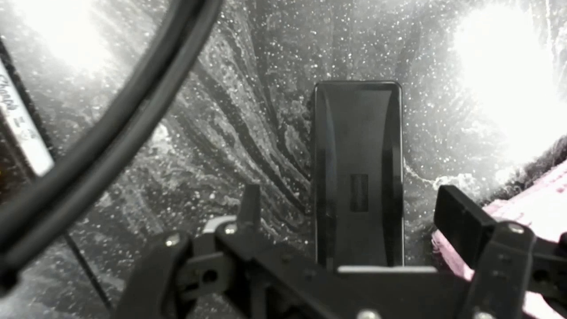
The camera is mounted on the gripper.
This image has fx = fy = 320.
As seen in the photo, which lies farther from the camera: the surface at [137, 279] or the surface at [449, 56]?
the surface at [449, 56]
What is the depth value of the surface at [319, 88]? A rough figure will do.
18 centimeters
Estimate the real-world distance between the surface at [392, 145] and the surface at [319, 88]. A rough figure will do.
5 centimeters
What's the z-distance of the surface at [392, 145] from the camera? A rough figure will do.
18 centimeters
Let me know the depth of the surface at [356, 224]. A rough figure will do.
18 centimeters
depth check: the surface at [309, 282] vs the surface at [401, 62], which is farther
the surface at [401, 62]
